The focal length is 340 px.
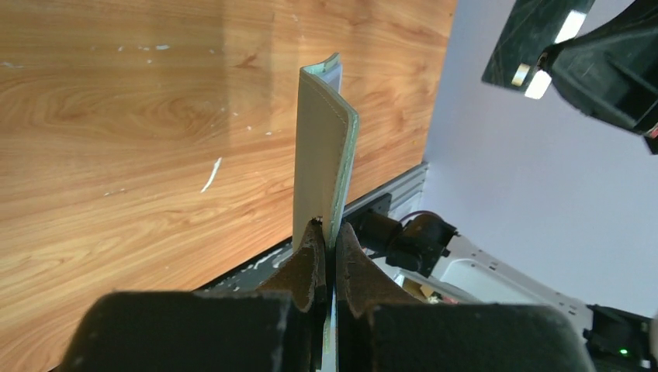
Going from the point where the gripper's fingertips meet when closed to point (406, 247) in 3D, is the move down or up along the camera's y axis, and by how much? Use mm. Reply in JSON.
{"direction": "down", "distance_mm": 69}

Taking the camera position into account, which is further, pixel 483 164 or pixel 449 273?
pixel 483 164

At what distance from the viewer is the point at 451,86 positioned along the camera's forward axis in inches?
28.22

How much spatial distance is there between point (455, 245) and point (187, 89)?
0.406 metres

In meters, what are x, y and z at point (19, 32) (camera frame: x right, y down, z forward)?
(-0.156, -0.077, 0.164)

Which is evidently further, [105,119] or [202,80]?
[202,80]

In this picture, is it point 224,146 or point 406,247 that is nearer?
point 224,146

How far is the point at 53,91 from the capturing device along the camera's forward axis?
182 millimetres

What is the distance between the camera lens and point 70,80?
0.186 m

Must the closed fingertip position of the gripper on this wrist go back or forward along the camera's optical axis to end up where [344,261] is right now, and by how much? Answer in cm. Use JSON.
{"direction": "back", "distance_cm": 5.2}

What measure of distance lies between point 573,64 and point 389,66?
1.018 feet

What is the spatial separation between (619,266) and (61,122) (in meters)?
0.864

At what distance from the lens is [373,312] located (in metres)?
0.037

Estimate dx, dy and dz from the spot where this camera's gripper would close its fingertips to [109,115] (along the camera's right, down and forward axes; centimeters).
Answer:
(-14.0, -6.4, 5.9)

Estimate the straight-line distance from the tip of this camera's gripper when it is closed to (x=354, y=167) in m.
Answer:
0.357

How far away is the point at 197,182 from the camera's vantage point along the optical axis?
0.279 metres

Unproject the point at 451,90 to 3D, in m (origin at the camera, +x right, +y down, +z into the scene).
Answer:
(0.251, -0.213, 0.719)

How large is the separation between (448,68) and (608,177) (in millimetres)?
368

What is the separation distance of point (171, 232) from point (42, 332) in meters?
0.100

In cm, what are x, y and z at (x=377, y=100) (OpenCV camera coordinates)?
(6.2, -13.1, 49.3)

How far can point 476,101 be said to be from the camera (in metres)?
0.699

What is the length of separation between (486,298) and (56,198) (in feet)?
1.582

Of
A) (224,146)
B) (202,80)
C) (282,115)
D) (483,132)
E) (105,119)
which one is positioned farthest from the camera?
(483,132)

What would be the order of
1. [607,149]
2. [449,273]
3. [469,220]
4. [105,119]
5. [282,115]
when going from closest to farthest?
[105,119], [282,115], [449,273], [607,149], [469,220]

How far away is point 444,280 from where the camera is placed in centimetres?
48.6

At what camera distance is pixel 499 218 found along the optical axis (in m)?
0.746

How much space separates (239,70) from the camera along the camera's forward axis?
277 millimetres
